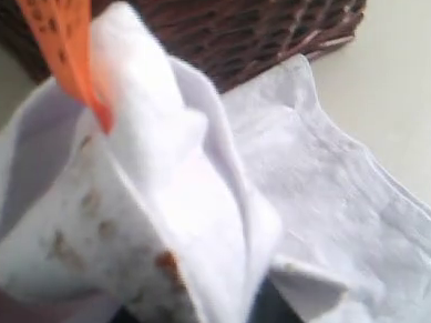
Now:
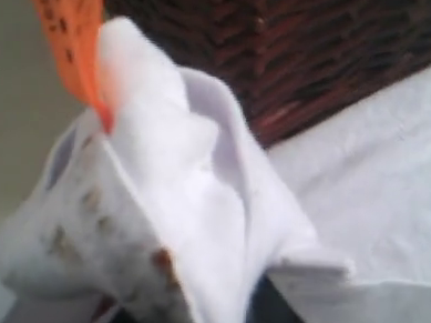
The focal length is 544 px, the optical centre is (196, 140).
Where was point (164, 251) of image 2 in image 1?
moved
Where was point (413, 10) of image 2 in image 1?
[257, 27]
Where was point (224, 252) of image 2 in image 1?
moved
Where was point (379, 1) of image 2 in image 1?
[232, 19]
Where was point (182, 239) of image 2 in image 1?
moved
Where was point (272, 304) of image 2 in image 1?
on the gripper
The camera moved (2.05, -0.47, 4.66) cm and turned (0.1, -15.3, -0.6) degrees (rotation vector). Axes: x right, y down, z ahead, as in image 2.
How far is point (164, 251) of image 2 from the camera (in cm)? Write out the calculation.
Same point in image 1: it moved, so can't triangulate
Depth ≈ 8.2 cm
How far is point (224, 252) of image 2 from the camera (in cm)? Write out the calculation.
Same point in image 1: it moved, so can't triangulate
Depth ≈ 9.1 cm
